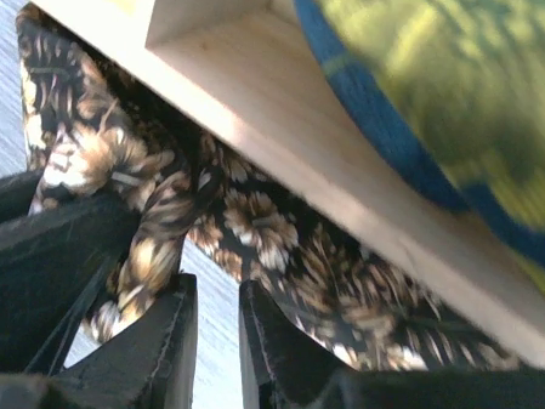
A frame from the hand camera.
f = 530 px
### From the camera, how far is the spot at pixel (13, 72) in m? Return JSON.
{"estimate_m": 0.193}

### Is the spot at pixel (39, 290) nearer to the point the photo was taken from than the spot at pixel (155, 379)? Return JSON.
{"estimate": false}

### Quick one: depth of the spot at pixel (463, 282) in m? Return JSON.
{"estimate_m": 0.080}

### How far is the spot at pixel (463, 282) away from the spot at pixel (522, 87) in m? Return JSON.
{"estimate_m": 0.040}

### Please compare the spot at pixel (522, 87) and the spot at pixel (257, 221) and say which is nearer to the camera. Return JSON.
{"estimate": "spot at pixel (522, 87)"}

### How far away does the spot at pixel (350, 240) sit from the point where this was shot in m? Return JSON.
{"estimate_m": 0.130}

